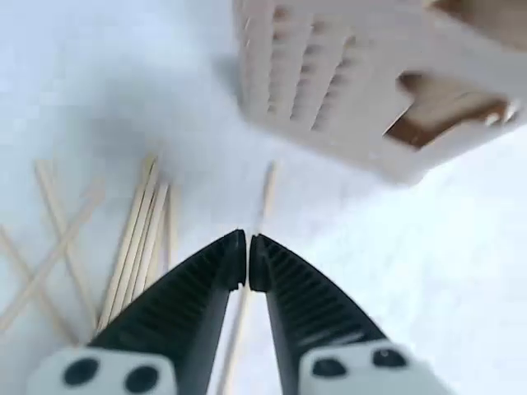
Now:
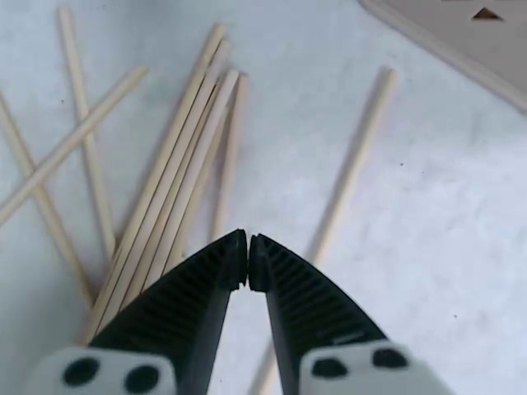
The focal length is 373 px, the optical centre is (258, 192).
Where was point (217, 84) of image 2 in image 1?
[156, 192]
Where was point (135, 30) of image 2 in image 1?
[93, 164]
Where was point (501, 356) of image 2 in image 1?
hidden
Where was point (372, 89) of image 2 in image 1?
[265, 177]
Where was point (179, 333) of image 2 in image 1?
on the gripper
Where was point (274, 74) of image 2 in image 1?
[195, 178]
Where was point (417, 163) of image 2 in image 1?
[304, 224]
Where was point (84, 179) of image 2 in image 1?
[68, 278]
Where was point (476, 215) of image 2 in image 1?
[351, 254]
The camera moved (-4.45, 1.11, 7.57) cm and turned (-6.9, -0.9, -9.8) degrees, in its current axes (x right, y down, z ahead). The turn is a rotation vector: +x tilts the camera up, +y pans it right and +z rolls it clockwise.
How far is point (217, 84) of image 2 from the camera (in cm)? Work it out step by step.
Match in image 1: (156, 192)
Lens distortion: small
Without the rotation = (156, 192) rotated by (6.9, 0.9, 9.8) degrees = (167, 130)
Disparity in x = 167 − 217 = -50 px
Pixels from centre = 167 − 258 = -91 px
Depth = (focal length × move right − pixels from centre × move ahead) / disparity = (373 × (-4.45) − (-91) × 7.57) / (-50) = (-1659.85 − (-688.87)) / (-50) = -970.98 / (-50) = 19.4 cm
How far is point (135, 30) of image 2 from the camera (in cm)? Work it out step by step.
Match in image 1: (93, 164)
Lens distortion: small
Without the rotation = (93, 164) rotated by (6.9, 0.9, 9.8) degrees = (108, 91)
Disparity in y = 91 − 30 = 61 px
Pixels from centre = 91 − 192 = -101 px
Depth = (focal length × move down − pixels from centre × move ahead) / disparity = (373 × 1.11 − (-101) × 7.57) / 61 = (414.03 − (-764.57)) / 61 = 1178.6 / 61 = 19.3 cm
